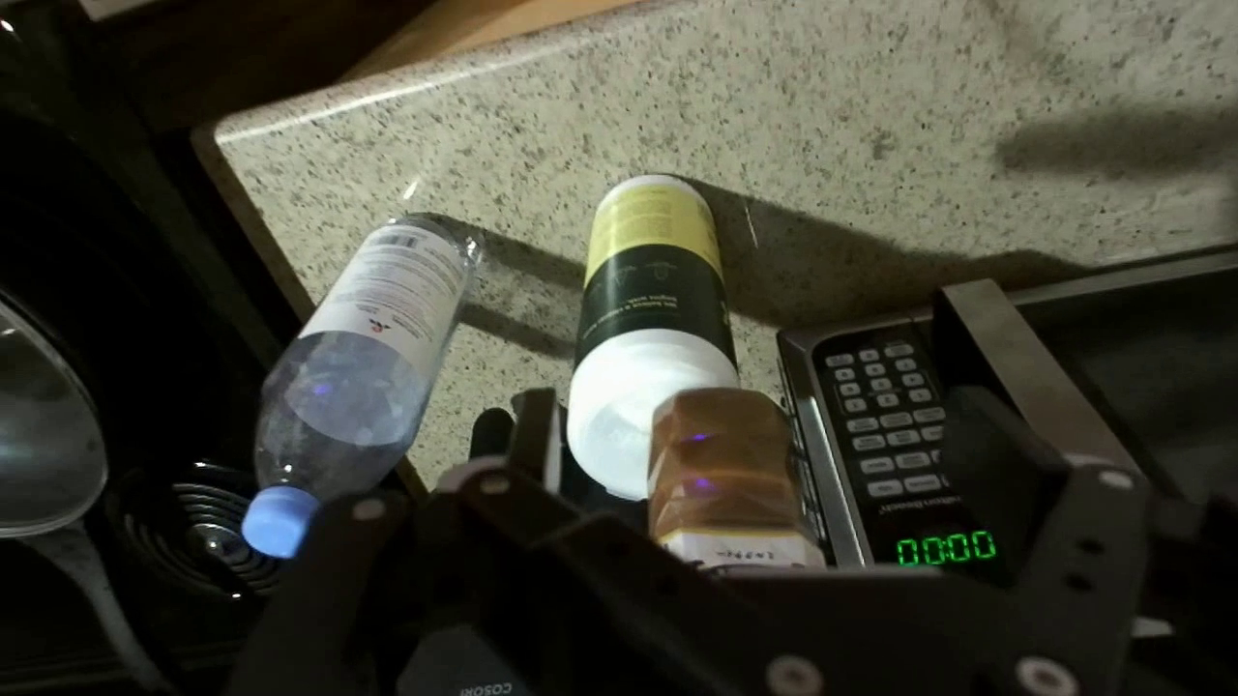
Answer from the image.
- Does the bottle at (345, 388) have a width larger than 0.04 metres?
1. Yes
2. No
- 1
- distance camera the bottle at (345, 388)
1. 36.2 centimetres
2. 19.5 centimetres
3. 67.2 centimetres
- 1
